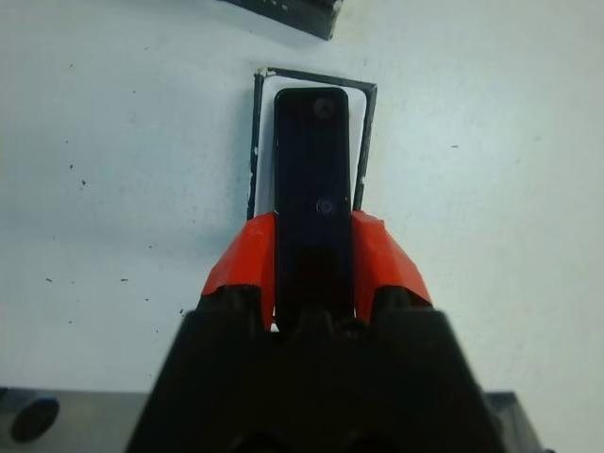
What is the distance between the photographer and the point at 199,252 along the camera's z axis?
0.14 m

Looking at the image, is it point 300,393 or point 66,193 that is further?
point 66,193

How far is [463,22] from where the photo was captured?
13.2cm

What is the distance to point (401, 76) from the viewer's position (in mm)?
134

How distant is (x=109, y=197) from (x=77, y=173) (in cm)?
1.7

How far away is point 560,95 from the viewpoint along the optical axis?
145mm

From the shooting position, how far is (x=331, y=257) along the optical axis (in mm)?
107

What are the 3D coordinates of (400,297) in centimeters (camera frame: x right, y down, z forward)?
(2.3, 1.4, 7.2)

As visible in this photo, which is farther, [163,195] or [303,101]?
[163,195]

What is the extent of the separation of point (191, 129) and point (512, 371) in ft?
0.76

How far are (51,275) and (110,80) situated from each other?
97mm

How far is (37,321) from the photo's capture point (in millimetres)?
141

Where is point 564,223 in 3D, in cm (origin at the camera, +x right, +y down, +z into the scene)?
(14.7, -1.2, 16.1)

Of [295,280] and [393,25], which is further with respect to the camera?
[393,25]

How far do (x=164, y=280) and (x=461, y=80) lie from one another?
178 millimetres

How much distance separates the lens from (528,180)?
152 mm

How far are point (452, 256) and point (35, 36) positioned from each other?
225 mm

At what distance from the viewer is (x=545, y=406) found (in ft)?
0.62

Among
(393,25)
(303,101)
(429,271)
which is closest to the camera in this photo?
(303,101)

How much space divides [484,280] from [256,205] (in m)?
0.14

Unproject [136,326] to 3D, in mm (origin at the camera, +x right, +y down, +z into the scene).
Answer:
(-91, 43, 147)

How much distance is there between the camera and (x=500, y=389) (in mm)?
180

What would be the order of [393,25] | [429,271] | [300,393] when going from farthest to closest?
[429,271] > [393,25] > [300,393]
